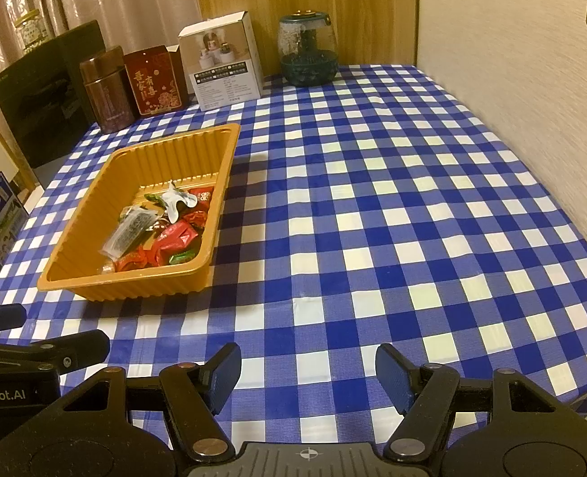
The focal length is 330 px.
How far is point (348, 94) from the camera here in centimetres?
63.8

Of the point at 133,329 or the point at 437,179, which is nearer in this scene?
the point at 133,329

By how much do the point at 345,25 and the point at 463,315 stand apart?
71.4 cm

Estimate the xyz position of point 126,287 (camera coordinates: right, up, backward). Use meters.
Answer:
(-0.170, -0.046, -0.311)

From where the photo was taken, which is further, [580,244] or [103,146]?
[103,146]

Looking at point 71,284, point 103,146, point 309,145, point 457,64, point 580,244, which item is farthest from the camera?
point 103,146

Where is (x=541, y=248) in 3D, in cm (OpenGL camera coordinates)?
(28.6, -0.5, -31.3)

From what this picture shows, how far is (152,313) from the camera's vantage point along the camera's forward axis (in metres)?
0.324

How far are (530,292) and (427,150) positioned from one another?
0.270 m

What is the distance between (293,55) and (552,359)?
2.237 feet

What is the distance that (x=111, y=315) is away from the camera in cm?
32.9

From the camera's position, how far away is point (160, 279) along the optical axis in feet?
0.980

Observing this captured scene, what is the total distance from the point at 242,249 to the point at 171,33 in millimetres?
1525

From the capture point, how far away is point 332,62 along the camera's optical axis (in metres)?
0.652

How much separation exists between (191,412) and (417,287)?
0.911 feet

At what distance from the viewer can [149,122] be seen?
0.690m

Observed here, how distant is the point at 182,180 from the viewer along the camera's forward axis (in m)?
0.490

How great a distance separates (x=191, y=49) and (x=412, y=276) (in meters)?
0.591

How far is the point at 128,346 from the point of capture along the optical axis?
30.0 cm

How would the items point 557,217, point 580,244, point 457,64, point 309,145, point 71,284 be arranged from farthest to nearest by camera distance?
point 457,64 > point 309,145 > point 557,217 > point 580,244 > point 71,284

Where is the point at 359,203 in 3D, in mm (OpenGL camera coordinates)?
(79, 42, -399)

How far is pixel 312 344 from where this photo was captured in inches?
10.97
